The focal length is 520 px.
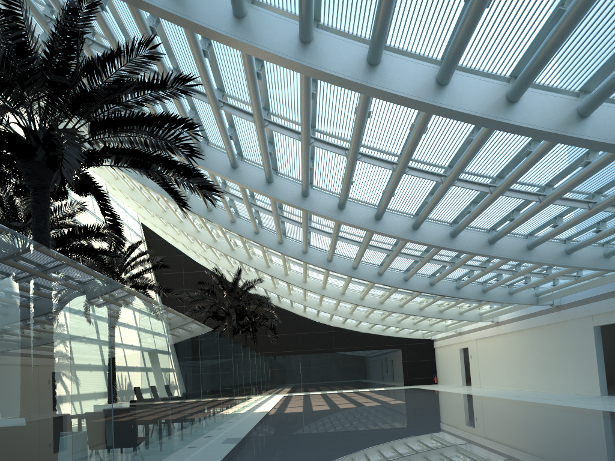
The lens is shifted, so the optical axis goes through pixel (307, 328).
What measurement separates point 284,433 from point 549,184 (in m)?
7.52

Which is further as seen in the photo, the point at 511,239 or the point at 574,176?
the point at 511,239

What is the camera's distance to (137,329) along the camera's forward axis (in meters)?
7.76

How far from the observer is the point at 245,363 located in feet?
71.3

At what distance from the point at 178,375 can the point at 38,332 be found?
17.4 ft

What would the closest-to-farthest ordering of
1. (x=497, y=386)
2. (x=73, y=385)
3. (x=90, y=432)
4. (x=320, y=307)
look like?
(x=73, y=385) → (x=90, y=432) → (x=497, y=386) → (x=320, y=307)

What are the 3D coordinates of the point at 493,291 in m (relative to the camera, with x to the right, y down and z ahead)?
(6.77, -1.33, 19.02)

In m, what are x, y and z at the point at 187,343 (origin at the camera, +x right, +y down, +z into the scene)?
(-2.53, 0.32, 11.07)

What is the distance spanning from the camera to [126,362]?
23.5 feet

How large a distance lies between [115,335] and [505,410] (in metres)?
11.2

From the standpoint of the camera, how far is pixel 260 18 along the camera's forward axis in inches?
276

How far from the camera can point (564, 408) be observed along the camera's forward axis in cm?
1392

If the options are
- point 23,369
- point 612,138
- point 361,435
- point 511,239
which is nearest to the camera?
point 23,369

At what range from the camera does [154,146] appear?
8.92m

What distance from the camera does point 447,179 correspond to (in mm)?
9810

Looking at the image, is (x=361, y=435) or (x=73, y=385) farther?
(x=361, y=435)

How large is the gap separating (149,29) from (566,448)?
924cm

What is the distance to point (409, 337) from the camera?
122ft

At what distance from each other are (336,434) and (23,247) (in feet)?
25.4

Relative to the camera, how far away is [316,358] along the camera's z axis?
36.2 metres

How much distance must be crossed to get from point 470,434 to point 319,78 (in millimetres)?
6730

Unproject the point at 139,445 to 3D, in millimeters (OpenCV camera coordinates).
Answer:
(-2414, 1695, 7529)

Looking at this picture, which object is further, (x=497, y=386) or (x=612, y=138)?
(x=497, y=386)
